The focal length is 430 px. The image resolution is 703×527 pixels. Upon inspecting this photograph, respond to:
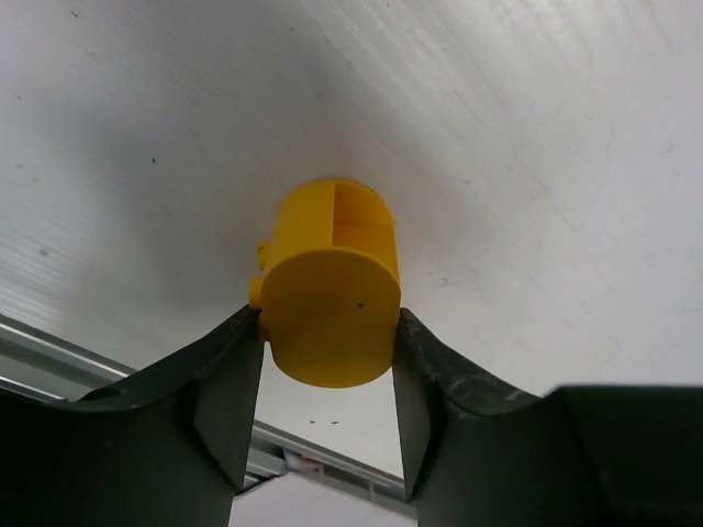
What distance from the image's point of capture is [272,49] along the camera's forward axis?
104mm

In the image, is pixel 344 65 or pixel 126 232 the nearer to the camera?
pixel 344 65

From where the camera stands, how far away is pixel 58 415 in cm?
4.3

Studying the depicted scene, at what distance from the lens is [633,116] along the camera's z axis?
11.6cm

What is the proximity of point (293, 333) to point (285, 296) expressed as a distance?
14 mm

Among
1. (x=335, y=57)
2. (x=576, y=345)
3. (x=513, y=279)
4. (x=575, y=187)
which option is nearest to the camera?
(x=335, y=57)

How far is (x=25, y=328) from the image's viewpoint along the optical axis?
0.612 ft

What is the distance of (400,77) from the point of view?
0.356ft

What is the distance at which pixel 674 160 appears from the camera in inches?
4.92

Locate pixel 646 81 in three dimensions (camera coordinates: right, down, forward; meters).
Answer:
(0.078, -0.048, 0.110)

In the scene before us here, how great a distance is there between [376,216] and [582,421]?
0.102 metres

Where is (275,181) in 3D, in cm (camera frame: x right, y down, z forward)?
(-2.0, -2.6, 12.9)

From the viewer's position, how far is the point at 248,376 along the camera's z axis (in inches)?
4.80

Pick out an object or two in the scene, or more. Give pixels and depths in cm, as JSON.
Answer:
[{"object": "orange lego", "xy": [330, 284], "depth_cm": 11.7}]

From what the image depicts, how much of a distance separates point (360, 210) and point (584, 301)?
0.101 metres

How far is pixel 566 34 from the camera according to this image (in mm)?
102

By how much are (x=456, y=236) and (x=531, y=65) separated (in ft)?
0.183
